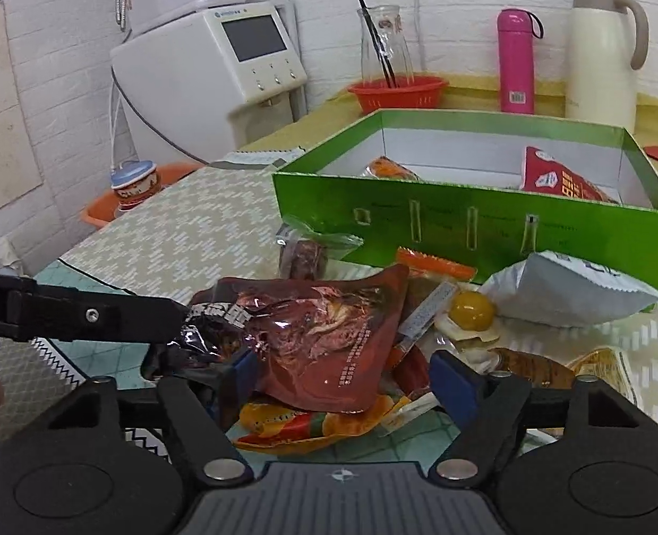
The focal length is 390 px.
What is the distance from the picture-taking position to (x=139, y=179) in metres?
0.749

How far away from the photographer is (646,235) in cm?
17.2

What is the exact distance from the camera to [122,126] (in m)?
0.981

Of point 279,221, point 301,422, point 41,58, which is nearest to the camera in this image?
point 301,422

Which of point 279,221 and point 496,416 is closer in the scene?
point 496,416

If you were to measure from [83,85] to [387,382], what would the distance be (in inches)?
44.65

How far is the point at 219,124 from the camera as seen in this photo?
77.5 cm

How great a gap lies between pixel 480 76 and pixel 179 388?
788mm

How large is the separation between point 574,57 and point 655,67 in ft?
0.638

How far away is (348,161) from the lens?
388 mm

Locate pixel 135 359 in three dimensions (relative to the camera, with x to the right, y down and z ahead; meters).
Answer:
(-0.135, 0.064, 0.247)

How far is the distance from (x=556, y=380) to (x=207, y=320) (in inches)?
7.09

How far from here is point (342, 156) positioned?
37.6 centimetres

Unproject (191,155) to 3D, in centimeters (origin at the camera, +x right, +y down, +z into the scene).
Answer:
(-32.4, -26.0, 87.0)

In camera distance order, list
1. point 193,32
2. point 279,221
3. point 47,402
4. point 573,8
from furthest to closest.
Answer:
1. point 193,32
2. point 573,8
3. point 279,221
4. point 47,402

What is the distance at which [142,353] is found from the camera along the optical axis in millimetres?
251

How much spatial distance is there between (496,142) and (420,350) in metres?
0.296

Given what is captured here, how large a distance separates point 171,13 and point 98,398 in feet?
2.961

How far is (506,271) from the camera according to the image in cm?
19.9

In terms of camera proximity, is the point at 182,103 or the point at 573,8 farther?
the point at 182,103

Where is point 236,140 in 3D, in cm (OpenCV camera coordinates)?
(-19.7, -26.6, 79.2)

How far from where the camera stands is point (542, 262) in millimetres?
151

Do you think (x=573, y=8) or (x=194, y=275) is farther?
(x=573, y=8)
